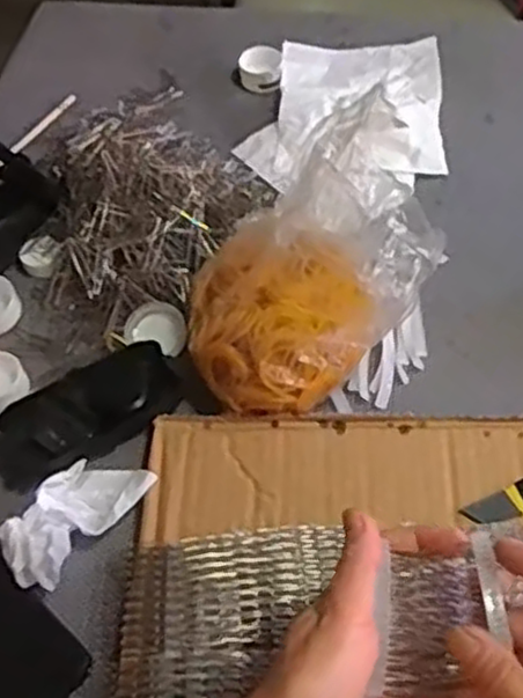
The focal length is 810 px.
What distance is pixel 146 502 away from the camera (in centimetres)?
47.7

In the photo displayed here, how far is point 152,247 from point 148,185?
0.045 metres

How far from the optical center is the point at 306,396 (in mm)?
495

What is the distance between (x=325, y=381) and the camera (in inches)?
19.61

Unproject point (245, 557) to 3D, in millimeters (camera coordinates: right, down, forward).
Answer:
(-9, 115, 443)

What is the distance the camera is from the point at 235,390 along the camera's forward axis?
0.499m

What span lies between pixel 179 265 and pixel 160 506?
0.584ft

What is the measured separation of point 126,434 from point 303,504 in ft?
0.395

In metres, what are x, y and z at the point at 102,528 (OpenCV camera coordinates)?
(-0.092, 0.104, 0.471)

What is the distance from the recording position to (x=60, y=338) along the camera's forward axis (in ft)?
1.895

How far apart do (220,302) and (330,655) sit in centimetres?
26.6

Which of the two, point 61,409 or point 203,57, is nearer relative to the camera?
point 61,409

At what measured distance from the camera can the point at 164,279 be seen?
572 millimetres

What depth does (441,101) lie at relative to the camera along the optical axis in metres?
0.691

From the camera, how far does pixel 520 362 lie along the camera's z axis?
540mm

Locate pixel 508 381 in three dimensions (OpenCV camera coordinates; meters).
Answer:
(0.165, 0.022, 0.532)

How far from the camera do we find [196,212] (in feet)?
1.924

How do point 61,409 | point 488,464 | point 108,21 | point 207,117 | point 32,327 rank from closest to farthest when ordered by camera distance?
point 488,464
point 61,409
point 32,327
point 207,117
point 108,21

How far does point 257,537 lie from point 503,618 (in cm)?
16.6

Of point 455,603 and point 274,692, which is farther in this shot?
point 455,603

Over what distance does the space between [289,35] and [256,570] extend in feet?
1.749

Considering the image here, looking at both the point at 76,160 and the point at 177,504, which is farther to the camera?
the point at 76,160

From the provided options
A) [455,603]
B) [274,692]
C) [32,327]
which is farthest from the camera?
[32,327]
